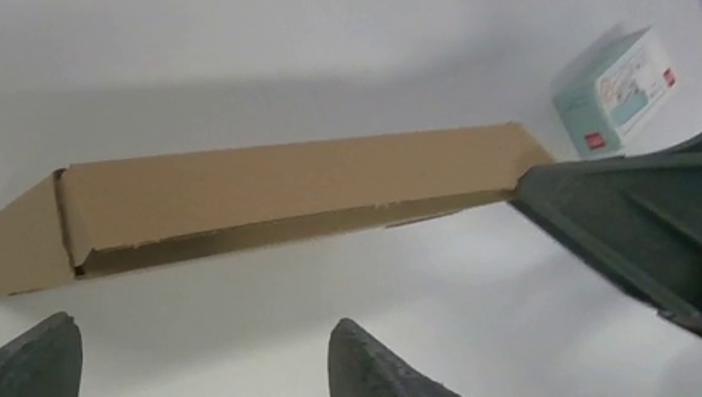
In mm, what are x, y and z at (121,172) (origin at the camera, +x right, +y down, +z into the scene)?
(-63, -7, 182)

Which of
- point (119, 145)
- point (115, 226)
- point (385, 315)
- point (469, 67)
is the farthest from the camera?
point (469, 67)

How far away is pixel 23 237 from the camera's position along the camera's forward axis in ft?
0.676

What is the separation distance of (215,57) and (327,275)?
0.134 metres

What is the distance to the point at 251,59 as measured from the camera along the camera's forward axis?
38.0 cm

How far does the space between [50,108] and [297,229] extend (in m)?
0.155

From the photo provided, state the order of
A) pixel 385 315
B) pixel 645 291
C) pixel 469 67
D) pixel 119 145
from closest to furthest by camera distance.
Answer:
pixel 645 291
pixel 119 145
pixel 385 315
pixel 469 67

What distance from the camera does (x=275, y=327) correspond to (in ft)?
1.171

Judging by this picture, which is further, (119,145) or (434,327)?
(434,327)

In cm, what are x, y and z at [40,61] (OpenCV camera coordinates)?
(-14.4, -6.5, 30.4)

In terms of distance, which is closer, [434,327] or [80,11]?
[80,11]

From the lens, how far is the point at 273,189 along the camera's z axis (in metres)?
0.206

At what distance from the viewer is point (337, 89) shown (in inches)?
16.30

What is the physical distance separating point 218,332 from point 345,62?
182 millimetres

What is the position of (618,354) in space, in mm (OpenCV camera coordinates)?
(194, 117, 540)

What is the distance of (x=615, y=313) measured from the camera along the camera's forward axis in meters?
0.546

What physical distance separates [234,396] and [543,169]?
0.180 metres

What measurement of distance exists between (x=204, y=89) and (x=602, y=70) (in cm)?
31.5

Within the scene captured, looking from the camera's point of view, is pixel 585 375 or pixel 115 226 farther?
pixel 585 375

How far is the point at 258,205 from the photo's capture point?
0.200m

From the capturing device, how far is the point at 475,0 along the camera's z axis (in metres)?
0.509

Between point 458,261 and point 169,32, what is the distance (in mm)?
227

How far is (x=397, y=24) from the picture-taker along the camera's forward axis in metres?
0.456
